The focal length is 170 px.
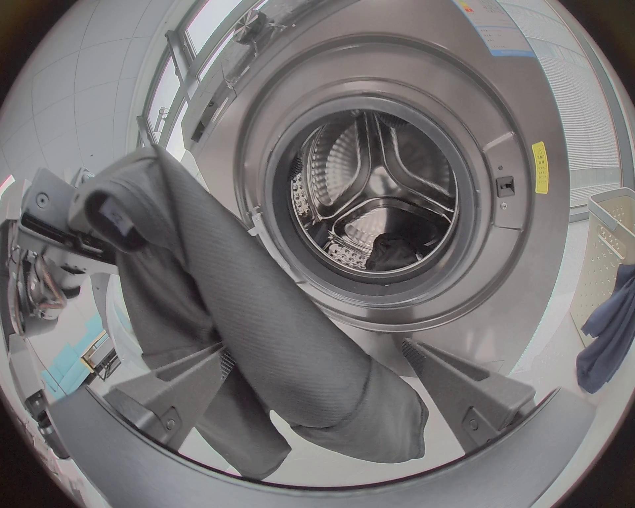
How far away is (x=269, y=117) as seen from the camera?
7.98 inches

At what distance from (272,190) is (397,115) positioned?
8.19 inches

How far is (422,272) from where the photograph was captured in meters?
0.265

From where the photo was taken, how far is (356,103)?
147 millimetres

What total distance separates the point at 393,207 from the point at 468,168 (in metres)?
0.336

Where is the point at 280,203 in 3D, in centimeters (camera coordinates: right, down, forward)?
(-6.9, -9.2, 30.8)

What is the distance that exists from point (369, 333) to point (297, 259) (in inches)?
8.69

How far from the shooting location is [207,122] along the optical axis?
0.239 m

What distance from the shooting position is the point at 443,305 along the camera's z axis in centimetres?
22.6

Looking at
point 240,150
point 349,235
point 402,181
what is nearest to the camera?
point 240,150

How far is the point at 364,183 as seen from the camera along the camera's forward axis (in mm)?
452

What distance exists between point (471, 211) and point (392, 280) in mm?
190

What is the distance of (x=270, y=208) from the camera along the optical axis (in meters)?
0.287

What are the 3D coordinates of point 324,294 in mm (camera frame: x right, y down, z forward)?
(13, 85, 352)

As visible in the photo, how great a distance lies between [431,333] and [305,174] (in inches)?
21.47

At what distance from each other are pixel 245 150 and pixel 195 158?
0.566ft

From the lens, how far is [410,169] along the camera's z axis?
1.253ft

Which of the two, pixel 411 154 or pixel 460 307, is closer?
pixel 460 307

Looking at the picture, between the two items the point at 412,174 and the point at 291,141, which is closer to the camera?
the point at 291,141

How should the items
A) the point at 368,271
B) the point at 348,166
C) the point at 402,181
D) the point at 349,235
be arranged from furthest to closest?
the point at 349,235, the point at 348,166, the point at 402,181, the point at 368,271

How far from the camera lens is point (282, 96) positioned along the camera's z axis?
177 mm

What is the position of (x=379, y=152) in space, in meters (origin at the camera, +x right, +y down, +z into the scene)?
(0.158, -0.261, 0.392)

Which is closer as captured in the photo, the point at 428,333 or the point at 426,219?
the point at 428,333
